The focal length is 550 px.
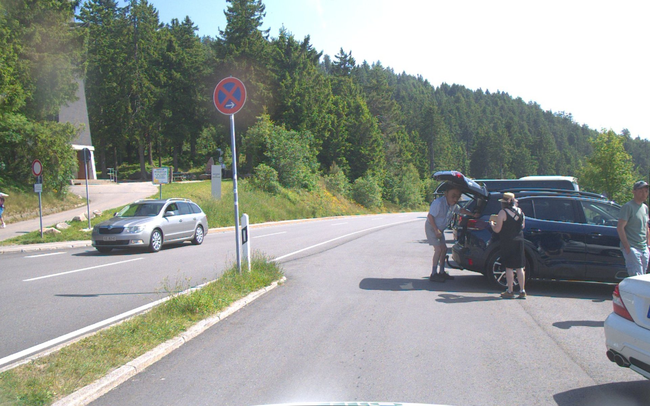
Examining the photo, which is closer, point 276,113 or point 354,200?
point 276,113

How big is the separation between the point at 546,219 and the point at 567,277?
987 millimetres

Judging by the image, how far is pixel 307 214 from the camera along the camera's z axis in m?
48.6

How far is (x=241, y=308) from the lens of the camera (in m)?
7.34

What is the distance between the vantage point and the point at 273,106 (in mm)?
59992

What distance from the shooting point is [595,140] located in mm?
23320

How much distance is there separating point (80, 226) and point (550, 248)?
19624 mm

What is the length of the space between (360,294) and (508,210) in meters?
2.60

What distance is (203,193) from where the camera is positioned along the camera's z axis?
4040 cm

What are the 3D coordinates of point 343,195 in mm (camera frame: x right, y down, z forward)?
(1674, -525, 71498)

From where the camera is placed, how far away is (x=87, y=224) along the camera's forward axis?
23444 millimetres

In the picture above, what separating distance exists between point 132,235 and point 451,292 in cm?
974

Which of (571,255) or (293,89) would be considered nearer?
(571,255)

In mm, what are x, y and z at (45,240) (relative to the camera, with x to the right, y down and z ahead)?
(-10333, 1402, 19866)

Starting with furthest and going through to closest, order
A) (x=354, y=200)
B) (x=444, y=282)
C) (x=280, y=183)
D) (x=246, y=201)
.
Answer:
(x=354, y=200), (x=280, y=183), (x=246, y=201), (x=444, y=282)

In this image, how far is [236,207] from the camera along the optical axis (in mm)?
35656

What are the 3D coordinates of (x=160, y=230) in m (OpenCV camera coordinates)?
(-4.85, 0.83, 15.62)

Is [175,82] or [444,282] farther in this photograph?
[175,82]

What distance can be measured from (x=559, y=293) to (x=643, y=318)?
515 centimetres

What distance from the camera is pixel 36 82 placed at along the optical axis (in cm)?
2718

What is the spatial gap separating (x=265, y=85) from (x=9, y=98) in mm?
39592

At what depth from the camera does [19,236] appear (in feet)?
67.2

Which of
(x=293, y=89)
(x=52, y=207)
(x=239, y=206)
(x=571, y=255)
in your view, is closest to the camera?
(x=571, y=255)
